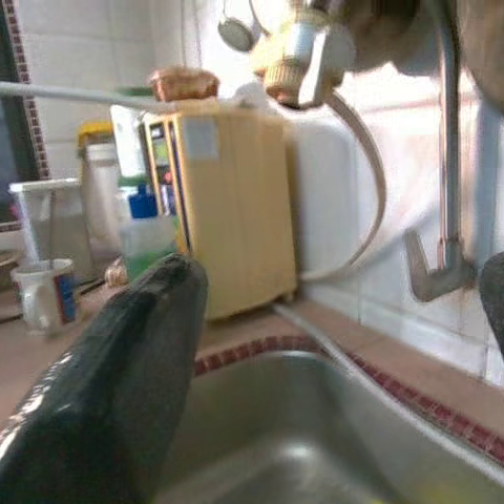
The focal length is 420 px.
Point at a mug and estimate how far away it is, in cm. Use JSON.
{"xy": [48, 296], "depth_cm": 57.8}
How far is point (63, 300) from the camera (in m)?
0.592
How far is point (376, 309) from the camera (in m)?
0.534
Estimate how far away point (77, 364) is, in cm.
6.0
